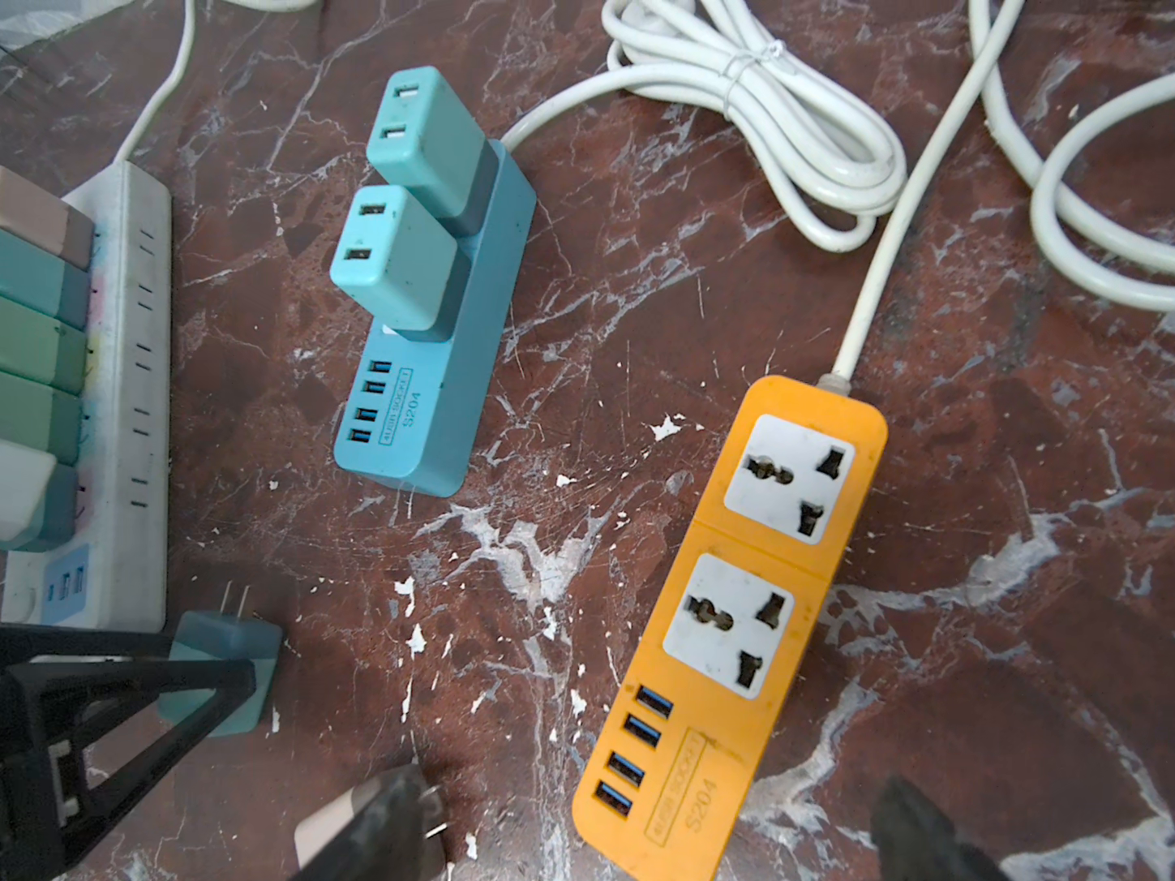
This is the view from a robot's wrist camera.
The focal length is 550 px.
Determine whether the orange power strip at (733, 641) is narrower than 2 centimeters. No.
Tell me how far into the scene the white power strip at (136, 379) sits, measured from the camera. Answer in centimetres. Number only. 32.2
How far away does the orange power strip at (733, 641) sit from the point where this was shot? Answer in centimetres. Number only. 17.8
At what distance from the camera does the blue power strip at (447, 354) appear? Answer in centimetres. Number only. 24.1
